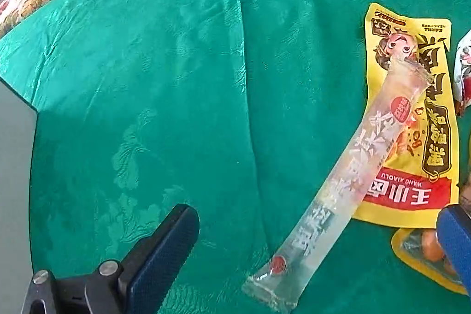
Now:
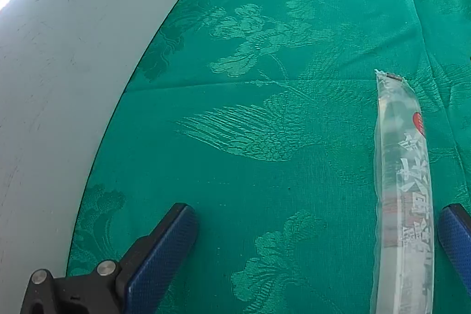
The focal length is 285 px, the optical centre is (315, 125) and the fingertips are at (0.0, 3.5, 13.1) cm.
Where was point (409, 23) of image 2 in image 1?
[241, 161]
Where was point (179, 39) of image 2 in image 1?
[47, 233]
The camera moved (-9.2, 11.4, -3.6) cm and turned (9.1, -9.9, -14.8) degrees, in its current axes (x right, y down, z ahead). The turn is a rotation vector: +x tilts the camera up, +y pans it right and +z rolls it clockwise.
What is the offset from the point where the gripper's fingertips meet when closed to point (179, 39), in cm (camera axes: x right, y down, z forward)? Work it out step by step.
Match in image 1: (47, 233)
Lens distortion: too large to triangulate
Depth by eye ≈ 18.7 cm
Right of the camera ≈ -10.0 cm
Down from the camera ≈ -6.4 cm
From the fingertips = (right, down, depth) - fingertips = (-10.0, -6.4, 18.7) - (0.0, 3.5, 13.1) = (-10.0, -9.9, 5.6) cm
Is that point where the fingertips would close? no
